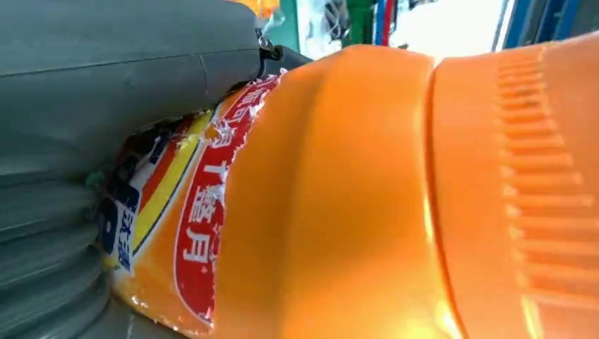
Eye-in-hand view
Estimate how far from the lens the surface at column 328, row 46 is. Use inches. That's 45.8 in.
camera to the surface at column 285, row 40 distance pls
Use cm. Somewhere near 82.2 cm.
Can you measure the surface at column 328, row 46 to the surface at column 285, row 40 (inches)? I get 15.4 in.
